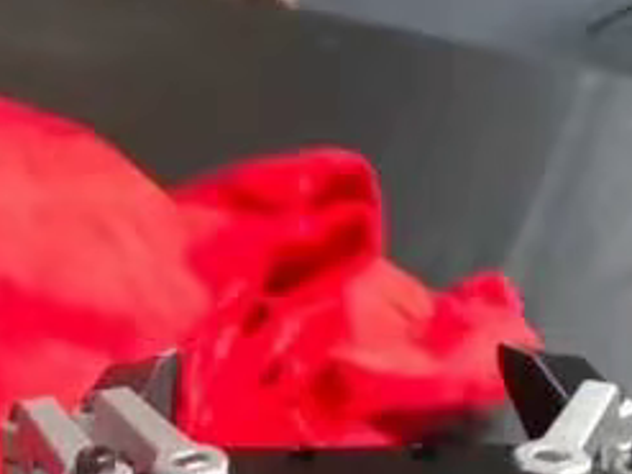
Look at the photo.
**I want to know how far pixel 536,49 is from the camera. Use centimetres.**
294.9

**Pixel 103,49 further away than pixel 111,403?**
yes

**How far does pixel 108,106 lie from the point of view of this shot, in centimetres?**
44.5

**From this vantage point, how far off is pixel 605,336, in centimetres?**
31.0

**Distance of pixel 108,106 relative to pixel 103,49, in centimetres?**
8.3

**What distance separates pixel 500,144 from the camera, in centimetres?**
43.8

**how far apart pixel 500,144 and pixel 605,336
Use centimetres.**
15.3

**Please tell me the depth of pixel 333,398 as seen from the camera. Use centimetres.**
24.9

